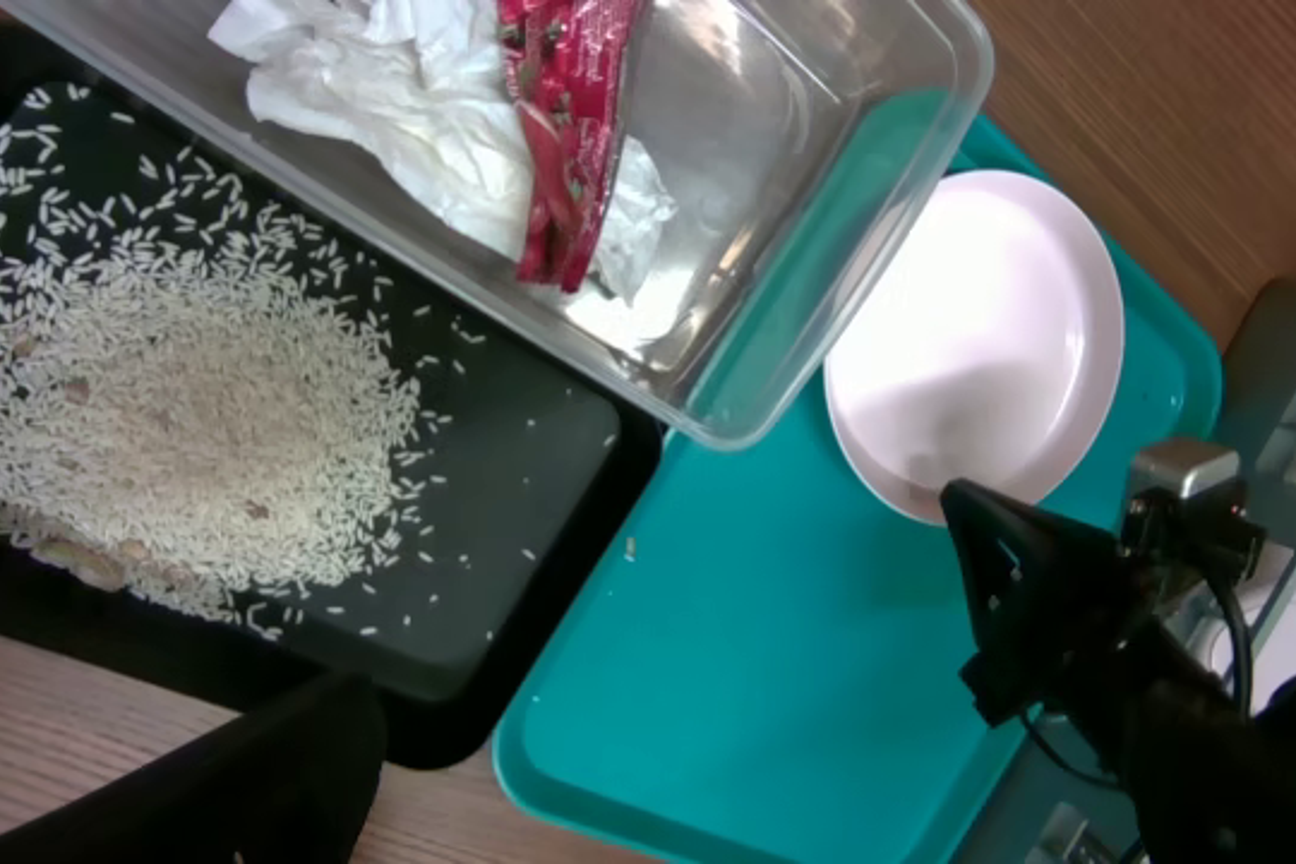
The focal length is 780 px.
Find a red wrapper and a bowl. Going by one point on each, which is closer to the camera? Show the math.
Red wrapper: at (560, 34), depth ≈ 28.4 cm
Bowl: at (978, 356), depth ≈ 42.6 cm
Depths: 28.4 < 42.6
Closer: red wrapper
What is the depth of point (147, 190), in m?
0.29
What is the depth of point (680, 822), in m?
0.43
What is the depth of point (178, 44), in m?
0.27
